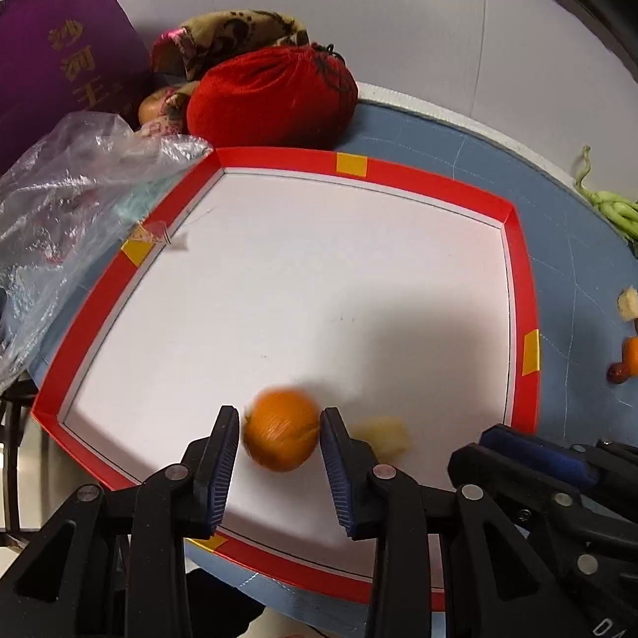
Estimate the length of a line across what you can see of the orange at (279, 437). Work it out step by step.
Physical size ≈ 3.5 cm
Edge pixels: (272, 470), (291, 387)
Size in pixels = √((291 - 272)² + (470 - 387)²) = 85 px
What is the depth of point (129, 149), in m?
0.222
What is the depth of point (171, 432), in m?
0.149
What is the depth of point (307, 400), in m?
0.121
